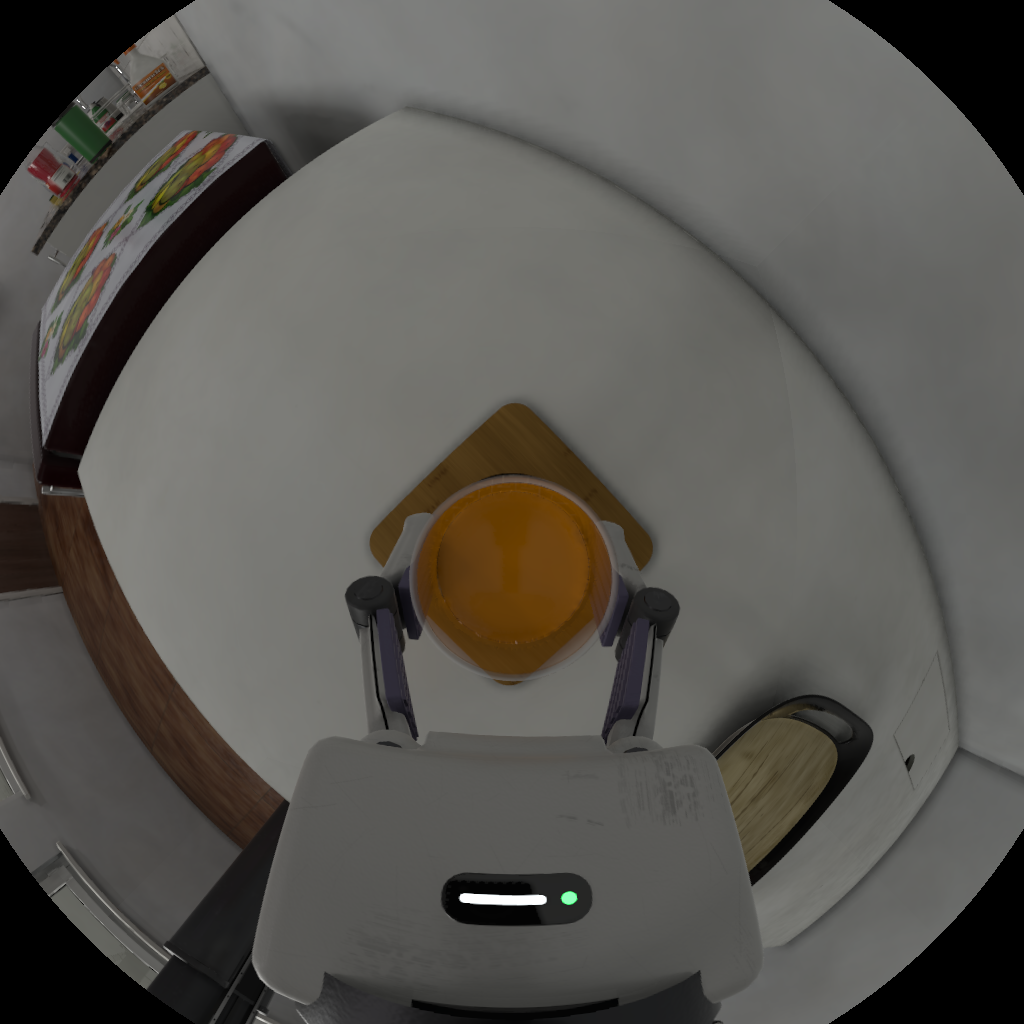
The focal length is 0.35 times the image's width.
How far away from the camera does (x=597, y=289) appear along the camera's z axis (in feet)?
0.777

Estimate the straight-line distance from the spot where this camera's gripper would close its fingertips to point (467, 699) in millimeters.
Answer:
146

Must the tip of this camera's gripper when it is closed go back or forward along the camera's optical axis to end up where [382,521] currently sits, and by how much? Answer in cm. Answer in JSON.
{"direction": "forward", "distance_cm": 8.9}

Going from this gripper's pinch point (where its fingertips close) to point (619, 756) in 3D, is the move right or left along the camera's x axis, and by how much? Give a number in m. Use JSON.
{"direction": "right", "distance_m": 0.017}

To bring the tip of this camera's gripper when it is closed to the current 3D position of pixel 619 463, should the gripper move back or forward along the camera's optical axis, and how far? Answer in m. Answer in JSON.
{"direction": "forward", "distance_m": 0.097}

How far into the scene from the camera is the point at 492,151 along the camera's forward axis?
9.54 inches

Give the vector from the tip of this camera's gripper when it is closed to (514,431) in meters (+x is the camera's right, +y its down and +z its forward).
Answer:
(0.001, -0.069, 0.092)

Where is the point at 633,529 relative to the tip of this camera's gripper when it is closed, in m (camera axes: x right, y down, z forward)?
(0.078, -0.007, 0.091)

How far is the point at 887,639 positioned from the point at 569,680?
0.385 m

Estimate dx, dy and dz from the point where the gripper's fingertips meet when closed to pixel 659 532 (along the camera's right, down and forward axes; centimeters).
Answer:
(9.9, -0.4, 9.6)

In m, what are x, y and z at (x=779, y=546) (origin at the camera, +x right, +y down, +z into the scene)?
(0.212, 0.027, 0.232)

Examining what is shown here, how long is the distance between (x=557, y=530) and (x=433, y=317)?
0.195m

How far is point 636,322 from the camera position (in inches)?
9.30

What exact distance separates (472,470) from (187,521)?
0.848ft

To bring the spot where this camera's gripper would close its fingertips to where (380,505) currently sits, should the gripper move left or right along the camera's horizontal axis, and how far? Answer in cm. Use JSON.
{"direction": "left", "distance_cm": 8.7}

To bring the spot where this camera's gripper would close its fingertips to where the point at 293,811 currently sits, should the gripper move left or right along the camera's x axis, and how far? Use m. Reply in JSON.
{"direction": "left", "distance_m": 0.033}

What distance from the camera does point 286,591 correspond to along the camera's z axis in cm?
22.6

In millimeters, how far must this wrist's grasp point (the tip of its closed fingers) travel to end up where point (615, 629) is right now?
46

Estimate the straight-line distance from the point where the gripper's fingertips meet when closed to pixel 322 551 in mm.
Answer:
161

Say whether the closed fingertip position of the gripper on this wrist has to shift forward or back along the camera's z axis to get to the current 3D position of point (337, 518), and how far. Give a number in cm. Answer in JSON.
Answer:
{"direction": "forward", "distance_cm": 9.3}
